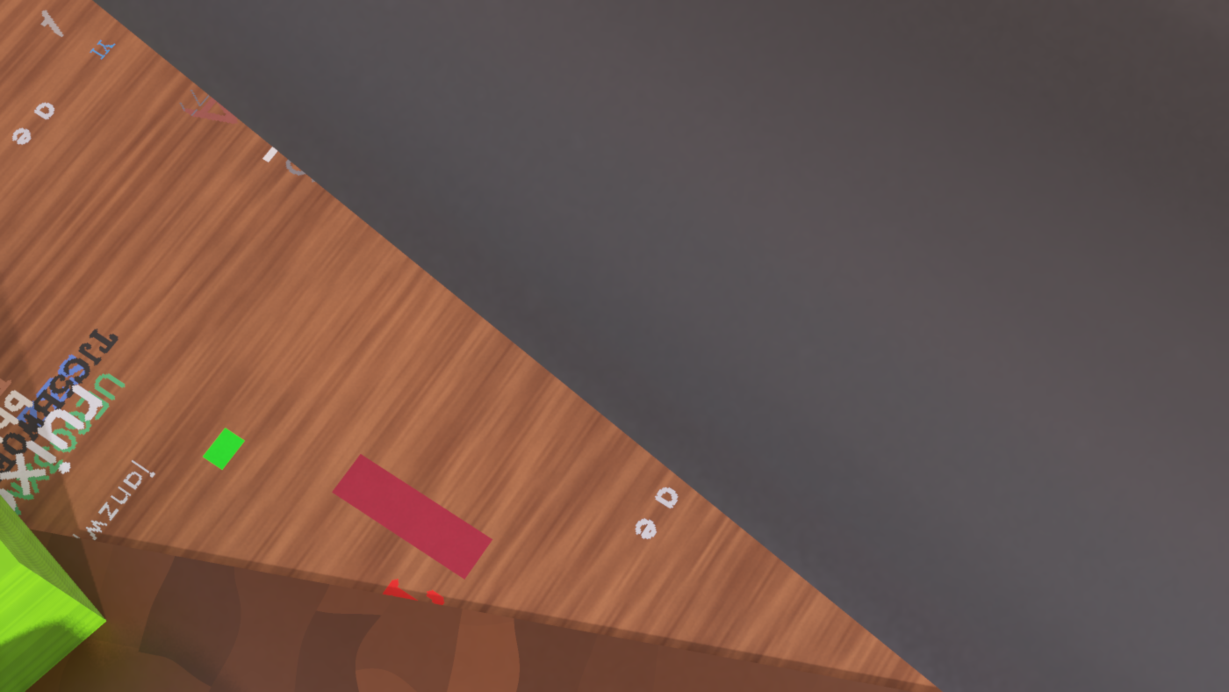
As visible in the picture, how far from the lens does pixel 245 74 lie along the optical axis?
163 mm

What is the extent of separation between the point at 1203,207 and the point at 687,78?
0.04 metres

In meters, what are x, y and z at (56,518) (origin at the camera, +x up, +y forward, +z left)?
(-0.049, 0.454, 0.160)

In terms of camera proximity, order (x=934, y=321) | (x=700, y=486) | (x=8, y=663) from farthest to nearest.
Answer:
1. (x=8, y=663)
2. (x=700, y=486)
3. (x=934, y=321)

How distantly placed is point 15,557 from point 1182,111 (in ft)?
1.08

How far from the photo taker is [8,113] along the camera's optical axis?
505mm

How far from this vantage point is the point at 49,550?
0.45 m

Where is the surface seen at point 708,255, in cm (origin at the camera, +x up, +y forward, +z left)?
(0.7, 13.1, -0.8)

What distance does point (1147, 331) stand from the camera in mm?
115

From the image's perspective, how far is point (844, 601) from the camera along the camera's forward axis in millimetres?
141

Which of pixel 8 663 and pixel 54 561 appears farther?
pixel 54 561

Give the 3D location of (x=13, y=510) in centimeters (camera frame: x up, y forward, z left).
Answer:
(-4.7, 45.3, 17.2)

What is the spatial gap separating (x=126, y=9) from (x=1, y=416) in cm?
32.3

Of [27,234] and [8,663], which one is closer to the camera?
[8,663]

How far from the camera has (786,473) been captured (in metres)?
0.13

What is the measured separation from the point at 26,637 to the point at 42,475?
0.06 metres

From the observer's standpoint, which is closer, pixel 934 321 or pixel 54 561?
pixel 934 321

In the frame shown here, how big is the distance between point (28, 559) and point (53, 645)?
0.128ft

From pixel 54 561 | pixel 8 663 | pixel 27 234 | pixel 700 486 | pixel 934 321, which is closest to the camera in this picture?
pixel 934 321

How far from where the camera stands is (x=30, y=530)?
450 millimetres

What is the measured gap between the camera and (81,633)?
434 mm

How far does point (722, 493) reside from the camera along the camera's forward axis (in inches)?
5.71

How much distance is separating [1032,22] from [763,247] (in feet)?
0.09
